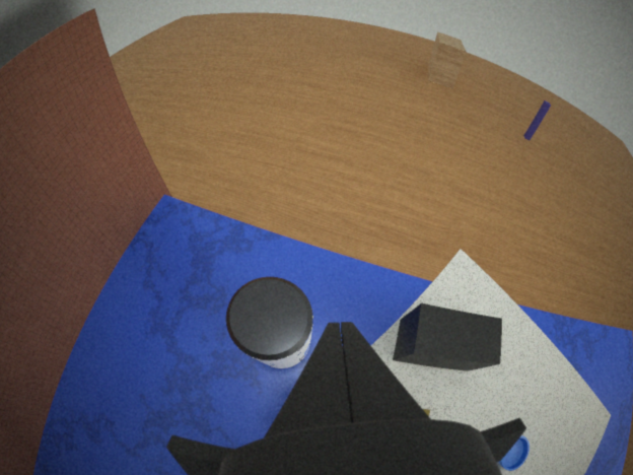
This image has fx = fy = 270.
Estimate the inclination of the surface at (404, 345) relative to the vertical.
0 deg
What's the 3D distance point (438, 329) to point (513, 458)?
0.245 m
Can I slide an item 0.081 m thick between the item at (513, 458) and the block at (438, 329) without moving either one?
yes
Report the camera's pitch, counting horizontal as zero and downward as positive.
60 deg
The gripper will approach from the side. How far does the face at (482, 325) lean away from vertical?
90 deg
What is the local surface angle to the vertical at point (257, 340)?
90 deg
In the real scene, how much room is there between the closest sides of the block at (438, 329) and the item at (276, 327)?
0.097 m
